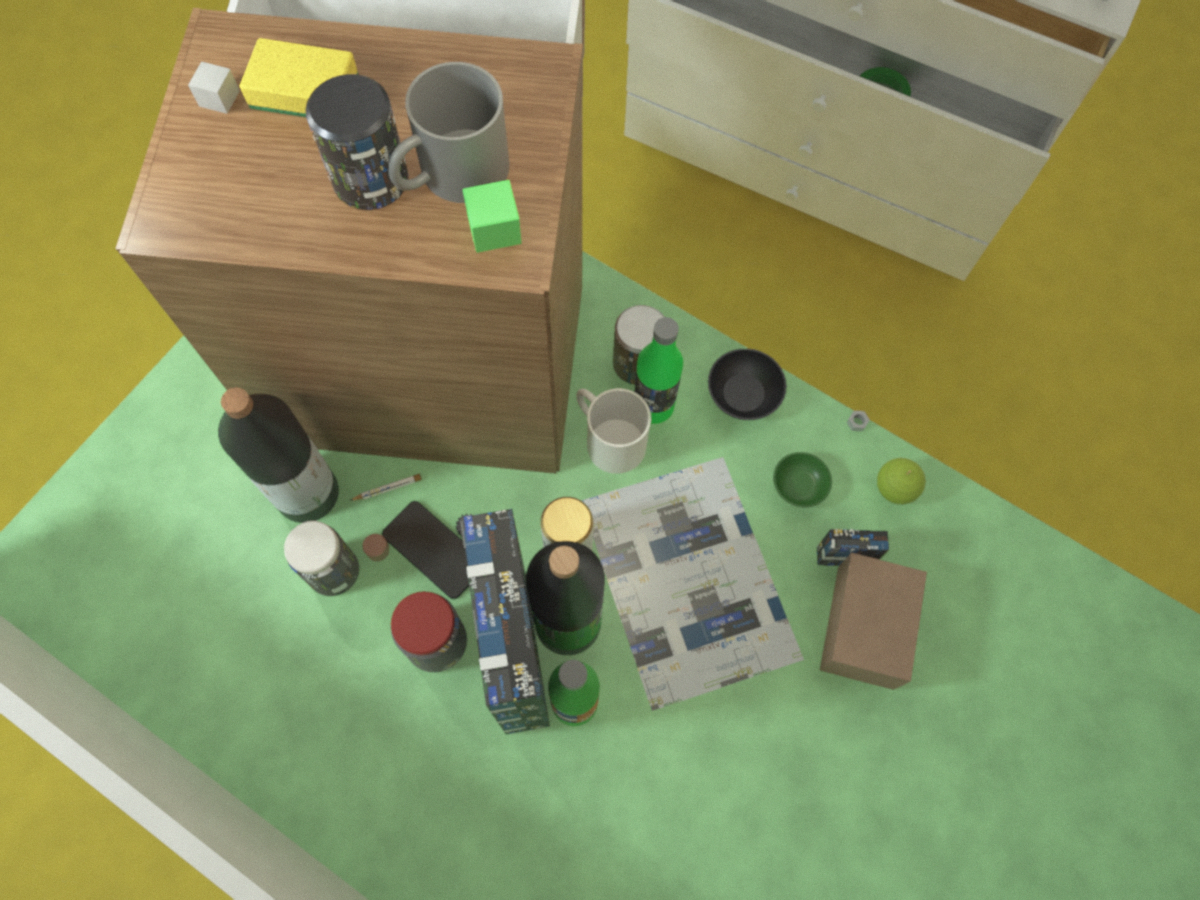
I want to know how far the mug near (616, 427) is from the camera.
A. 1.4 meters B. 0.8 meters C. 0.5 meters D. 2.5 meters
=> A
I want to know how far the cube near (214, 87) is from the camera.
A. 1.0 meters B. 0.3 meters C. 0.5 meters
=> A
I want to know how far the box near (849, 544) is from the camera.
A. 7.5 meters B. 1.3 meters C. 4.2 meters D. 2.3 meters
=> B
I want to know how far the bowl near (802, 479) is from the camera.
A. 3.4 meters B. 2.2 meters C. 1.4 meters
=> C
